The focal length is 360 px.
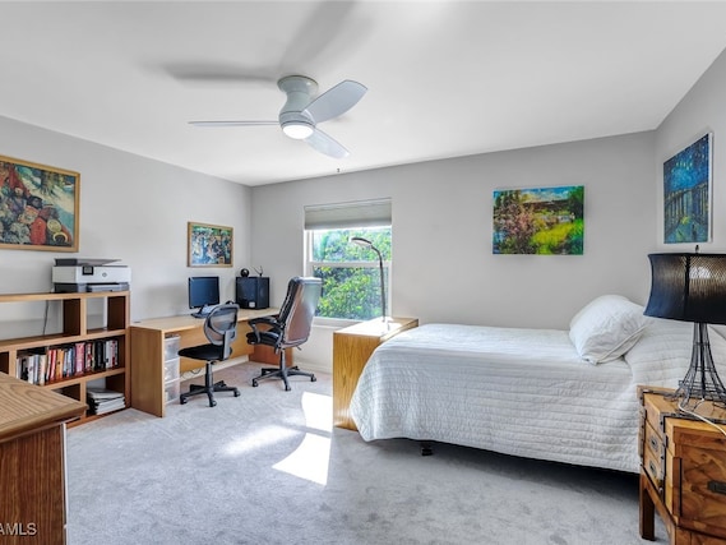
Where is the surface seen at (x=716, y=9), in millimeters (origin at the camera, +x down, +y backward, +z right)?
(-1107, -1535, 1486)

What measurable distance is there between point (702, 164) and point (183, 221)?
4.27 meters

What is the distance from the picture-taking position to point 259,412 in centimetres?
298

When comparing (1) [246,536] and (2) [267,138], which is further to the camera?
(2) [267,138]

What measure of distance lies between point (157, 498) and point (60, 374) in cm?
151

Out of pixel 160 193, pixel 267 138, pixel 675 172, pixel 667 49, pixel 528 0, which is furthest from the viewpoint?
pixel 160 193

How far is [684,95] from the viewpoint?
227 centimetres

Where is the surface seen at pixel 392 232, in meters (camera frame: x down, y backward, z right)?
(-0.42, -3.83, 0.31)

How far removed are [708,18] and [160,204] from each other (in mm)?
4145

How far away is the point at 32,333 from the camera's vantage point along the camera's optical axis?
271 centimetres

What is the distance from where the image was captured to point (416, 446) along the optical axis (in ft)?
8.13

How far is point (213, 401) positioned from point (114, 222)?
1.86m

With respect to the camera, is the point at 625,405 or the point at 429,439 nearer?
the point at 625,405

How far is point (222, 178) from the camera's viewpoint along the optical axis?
14.1 feet

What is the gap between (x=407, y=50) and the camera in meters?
1.81

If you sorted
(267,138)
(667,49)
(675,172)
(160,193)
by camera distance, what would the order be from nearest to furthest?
(667,49)
(675,172)
(267,138)
(160,193)

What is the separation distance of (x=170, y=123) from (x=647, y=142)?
3.69m

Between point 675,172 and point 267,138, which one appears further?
point 267,138

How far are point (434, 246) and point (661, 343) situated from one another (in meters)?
2.02

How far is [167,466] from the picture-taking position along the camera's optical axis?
7.11ft

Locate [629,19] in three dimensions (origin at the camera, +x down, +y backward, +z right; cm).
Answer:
(-112, -160, 118)

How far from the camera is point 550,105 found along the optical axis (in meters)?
2.42

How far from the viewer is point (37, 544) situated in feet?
2.31
